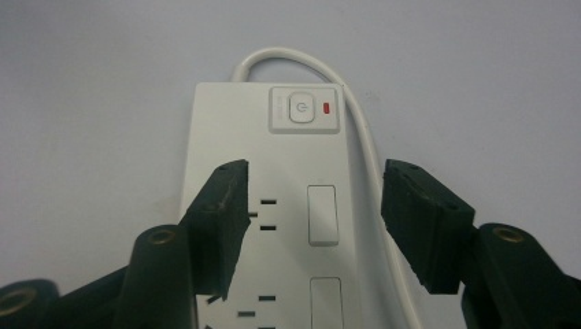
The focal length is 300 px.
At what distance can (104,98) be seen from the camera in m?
0.192

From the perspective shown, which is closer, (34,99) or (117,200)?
(117,200)

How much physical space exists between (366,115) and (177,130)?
0.395 ft

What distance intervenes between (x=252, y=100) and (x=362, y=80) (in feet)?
0.266

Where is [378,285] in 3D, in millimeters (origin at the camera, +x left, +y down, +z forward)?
(-47, 65, 158)

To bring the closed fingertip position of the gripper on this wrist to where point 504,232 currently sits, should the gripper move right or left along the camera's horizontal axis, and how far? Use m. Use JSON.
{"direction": "right", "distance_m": 0.041}

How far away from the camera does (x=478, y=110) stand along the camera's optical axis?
0.642ft

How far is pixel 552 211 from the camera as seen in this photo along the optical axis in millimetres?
174

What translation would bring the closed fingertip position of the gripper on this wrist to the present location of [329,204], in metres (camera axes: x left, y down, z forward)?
(-0.011, 0.014, 0.035)

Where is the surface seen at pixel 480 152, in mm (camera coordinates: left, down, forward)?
(-119, -7, 185)

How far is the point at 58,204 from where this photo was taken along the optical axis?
0.169 m

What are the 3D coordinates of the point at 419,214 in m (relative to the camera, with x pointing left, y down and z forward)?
(-0.035, 0.014, 0.080)

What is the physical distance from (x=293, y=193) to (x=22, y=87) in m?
0.194

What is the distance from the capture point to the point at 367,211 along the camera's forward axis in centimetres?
17.2

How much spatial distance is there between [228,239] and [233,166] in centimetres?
2.8

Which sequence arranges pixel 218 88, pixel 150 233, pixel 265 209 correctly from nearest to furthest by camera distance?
pixel 150 233 < pixel 265 209 < pixel 218 88

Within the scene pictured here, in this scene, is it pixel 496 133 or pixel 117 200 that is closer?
pixel 117 200

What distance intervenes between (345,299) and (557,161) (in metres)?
0.163

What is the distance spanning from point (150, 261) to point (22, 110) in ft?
0.649

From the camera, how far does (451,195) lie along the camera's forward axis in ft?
0.255

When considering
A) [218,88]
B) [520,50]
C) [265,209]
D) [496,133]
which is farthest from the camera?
[520,50]

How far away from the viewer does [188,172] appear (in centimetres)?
15.2

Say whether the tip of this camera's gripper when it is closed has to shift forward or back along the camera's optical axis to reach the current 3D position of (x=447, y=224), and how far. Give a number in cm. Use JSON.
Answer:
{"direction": "back", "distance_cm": 4.1}

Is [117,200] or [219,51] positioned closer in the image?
[117,200]

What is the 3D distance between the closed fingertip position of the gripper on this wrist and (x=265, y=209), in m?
0.043

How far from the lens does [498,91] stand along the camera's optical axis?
0.201m

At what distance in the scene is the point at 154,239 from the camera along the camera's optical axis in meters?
0.067
